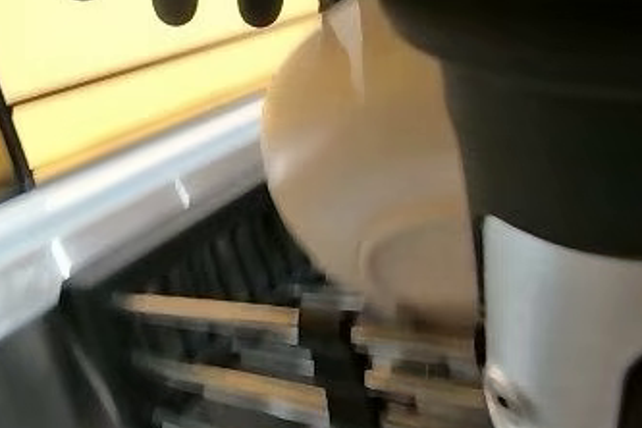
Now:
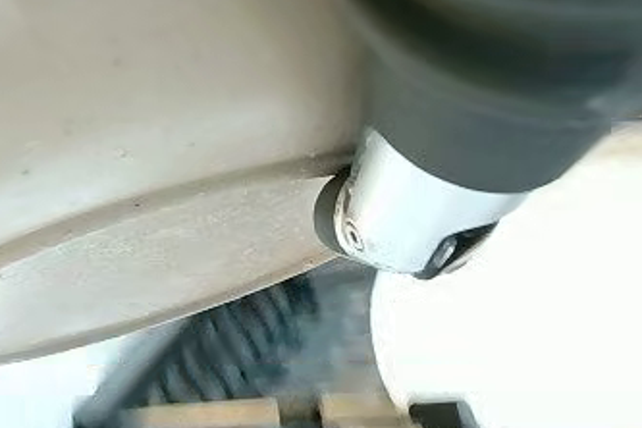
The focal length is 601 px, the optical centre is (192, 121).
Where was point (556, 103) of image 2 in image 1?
moved
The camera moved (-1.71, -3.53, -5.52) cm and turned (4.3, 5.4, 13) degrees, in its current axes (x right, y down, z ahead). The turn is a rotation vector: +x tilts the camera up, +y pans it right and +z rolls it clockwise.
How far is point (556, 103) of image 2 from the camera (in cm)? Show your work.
Match in image 1: it moved, so can't triangulate
Depth ~ 6.9 cm
